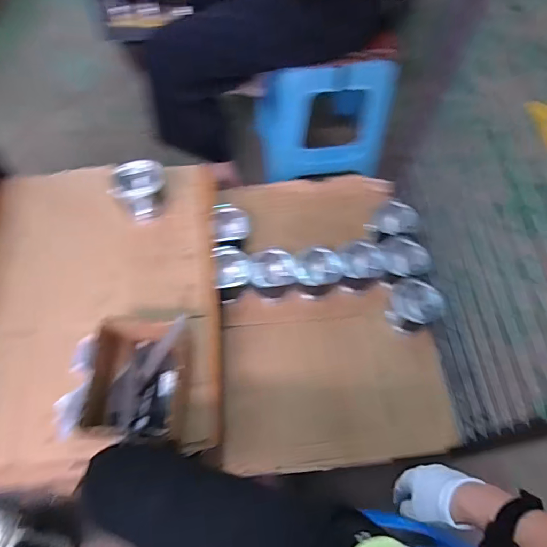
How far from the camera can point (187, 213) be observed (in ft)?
2.988

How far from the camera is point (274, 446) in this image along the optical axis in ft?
2.739

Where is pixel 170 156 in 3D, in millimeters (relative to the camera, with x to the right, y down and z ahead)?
(-319, -364, 1292)

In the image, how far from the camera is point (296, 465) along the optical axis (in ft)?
2.688

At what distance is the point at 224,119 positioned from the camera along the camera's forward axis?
3.964ft

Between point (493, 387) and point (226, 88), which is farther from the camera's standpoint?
point (226, 88)

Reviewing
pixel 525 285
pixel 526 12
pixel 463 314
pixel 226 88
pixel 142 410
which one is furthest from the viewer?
pixel 526 12

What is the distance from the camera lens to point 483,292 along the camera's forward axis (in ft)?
2.379

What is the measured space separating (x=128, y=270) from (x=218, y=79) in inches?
23.95

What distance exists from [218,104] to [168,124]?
0.167m

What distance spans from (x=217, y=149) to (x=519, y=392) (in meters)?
1.002

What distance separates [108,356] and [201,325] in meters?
0.175

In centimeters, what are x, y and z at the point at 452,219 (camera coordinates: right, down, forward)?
(61.9, -18.8, 144.3)

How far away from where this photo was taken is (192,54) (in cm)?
110.5

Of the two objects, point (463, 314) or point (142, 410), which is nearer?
point (142, 410)

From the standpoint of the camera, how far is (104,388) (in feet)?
2.466

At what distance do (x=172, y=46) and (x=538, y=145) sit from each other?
1.402 meters

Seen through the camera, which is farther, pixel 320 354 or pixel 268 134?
pixel 268 134

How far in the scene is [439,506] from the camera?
49.0 centimetres

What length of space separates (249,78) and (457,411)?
0.956m

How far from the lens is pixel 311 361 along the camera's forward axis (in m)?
0.910

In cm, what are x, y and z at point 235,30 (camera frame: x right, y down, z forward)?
(-9.4, -59.4, 101.9)

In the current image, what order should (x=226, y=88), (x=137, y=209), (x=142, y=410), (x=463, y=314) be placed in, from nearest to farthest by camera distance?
(x=142, y=410) → (x=463, y=314) → (x=137, y=209) → (x=226, y=88)
